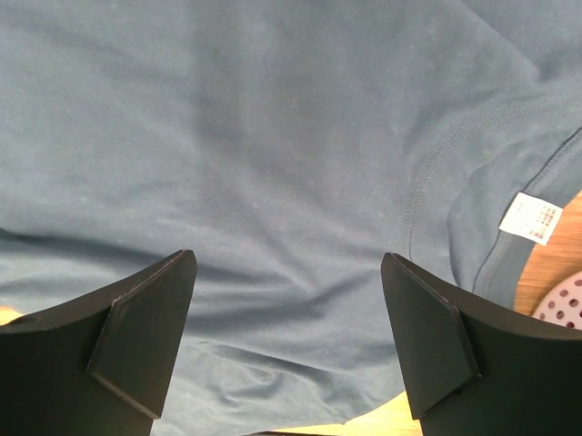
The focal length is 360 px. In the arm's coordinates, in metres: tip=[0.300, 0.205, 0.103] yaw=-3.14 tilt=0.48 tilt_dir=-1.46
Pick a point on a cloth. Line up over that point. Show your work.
Cloth: at (294, 141)
Where the gripper would land: (296, 191)
Error right in the picture ~ -0.002 m
Error up in the picture ~ 0.033 m
Picture right, in the arm's axes = (cos(yaw), sin(yaw)) = (cos(-3.14), sin(-3.14)) = (-1.000, -0.002)
Picture up, in the arm's axes = (-sin(yaw), cos(yaw)) = (0.002, -1.000)
Move = error right * picture right + error up * picture up = -0.002 * (-1.000, -0.002) + 0.033 * (0.002, -1.000) = (0.002, -0.033) m
Target = tip + move = (0.300, 0.205) + (0.002, -0.033) = (0.302, 0.172) m
Distance to move = sqrt(0.002**2 + (-0.033)**2) = 0.033 m
Lined up before the move (within 0.02 m)? 0.033 >= 0.02, so no
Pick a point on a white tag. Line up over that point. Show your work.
White tag: at (532, 218)
Where the gripper would land: (296, 191)
Error right in the picture ~ 0.156 m
Error up in the picture ~ -0.014 m
Picture right, in the arm's axes = (cos(yaw), sin(yaw)) = (cos(-3.14), sin(-3.14)) = (-1.000, -0.002)
Picture up, in the arm's axes = (-sin(yaw), cos(yaw)) = (0.002, -1.000)
Move = error right * picture right + error up * picture up = 0.156 * (-1.000, -0.002) + (-0.014) * (0.002, -1.000) = (-0.156, 0.014) m
Target = tip + move = (0.300, 0.205) + (-0.156, 0.014) = (0.144, 0.219) m
Distance to move = sqrt((-0.156)**2 + 0.014**2) = 0.157 m
Lined up before the move (within 0.02 m)? 0.157 >= 0.02, so no
